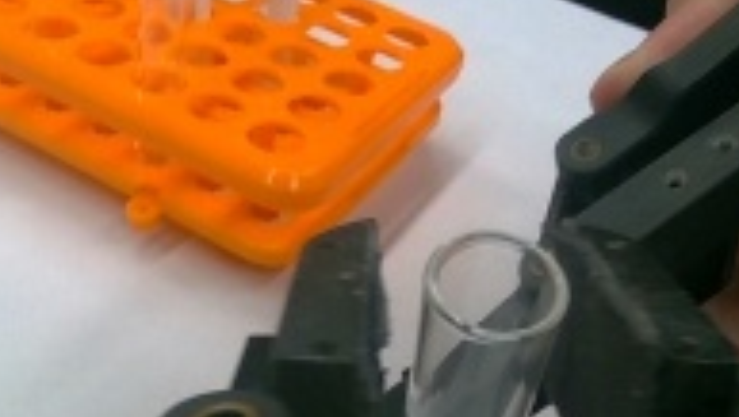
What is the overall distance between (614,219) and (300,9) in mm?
211

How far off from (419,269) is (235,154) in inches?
3.29

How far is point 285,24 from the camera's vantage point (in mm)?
311

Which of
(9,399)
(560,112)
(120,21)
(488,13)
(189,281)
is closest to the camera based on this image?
(9,399)

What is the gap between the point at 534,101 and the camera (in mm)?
398

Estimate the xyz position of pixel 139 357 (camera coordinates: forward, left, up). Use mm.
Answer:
(245, 68, -44)

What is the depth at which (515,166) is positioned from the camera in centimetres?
35.3

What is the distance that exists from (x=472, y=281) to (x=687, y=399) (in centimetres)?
2.6

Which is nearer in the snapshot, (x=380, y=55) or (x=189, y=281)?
(x=189, y=281)

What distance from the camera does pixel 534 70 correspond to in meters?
0.419

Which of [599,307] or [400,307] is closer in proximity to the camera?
[599,307]

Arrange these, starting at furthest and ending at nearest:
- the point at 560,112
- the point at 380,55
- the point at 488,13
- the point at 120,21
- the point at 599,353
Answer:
the point at 488,13 → the point at 560,112 → the point at 380,55 → the point at 120,21 → the point at 599,353

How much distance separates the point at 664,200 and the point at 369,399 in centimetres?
7.9

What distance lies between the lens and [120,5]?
0.996ft

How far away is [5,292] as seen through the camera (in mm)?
255

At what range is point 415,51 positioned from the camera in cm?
31.3

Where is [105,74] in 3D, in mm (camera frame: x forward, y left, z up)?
(265, 82, 41)

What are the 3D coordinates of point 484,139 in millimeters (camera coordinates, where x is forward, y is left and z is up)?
(366, -50, 29)

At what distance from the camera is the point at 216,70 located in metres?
0.278

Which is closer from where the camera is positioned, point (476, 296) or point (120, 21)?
point (476, 296)

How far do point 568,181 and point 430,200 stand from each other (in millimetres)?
182

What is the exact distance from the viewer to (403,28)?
32.5 cm

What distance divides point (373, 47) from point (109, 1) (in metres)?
0.096
